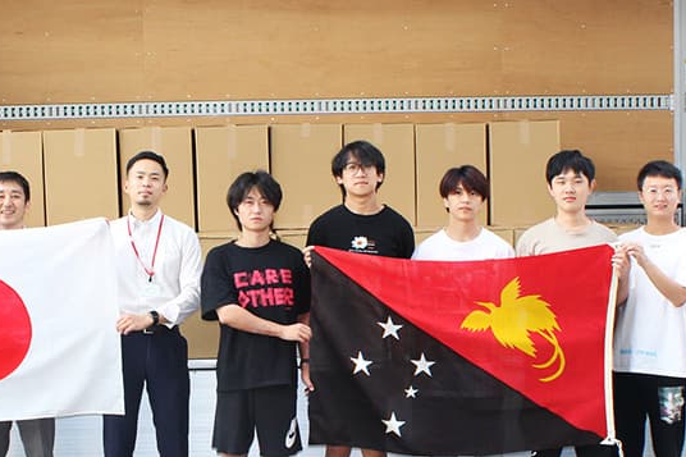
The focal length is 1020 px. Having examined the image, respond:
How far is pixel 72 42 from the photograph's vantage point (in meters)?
6.56

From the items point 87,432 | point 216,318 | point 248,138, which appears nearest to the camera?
point 216,318

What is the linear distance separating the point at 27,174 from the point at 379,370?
2.76 metres

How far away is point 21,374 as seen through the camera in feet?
15.6

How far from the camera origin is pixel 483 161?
6.34 m

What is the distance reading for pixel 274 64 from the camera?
6642mm

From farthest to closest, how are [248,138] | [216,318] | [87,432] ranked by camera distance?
[248,138], [87,432], [216,318]

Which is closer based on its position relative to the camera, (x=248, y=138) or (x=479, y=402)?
(x=479, y=402)

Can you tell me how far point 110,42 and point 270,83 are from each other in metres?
1.08

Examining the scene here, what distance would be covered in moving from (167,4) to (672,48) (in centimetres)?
336

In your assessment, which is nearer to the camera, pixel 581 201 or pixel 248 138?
pixel 581 201

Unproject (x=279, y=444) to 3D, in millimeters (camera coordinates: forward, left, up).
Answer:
(4500, 283, -961)

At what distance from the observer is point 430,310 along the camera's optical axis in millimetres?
4648

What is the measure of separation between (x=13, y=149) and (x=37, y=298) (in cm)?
169

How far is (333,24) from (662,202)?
9.29 ft

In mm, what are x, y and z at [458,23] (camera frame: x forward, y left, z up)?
(6724, -758, 1346)

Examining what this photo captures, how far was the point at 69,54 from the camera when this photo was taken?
21.6 ft

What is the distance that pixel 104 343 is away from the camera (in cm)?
471

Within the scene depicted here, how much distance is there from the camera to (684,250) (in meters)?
4.54

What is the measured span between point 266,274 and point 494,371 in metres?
1.13

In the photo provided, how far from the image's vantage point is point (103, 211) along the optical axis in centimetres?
623

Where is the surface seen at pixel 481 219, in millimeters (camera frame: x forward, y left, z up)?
(6318, -854, 55)

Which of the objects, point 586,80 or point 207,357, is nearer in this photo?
point 207,357
